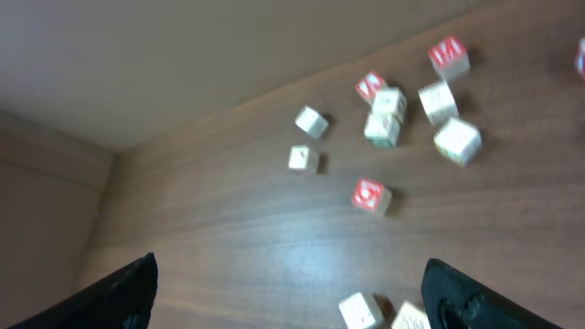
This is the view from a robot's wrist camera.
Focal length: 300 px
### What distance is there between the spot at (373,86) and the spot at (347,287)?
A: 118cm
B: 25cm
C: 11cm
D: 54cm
B

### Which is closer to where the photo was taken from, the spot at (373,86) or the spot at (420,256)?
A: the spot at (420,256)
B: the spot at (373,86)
A

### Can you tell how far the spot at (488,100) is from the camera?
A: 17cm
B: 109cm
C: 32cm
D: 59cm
C

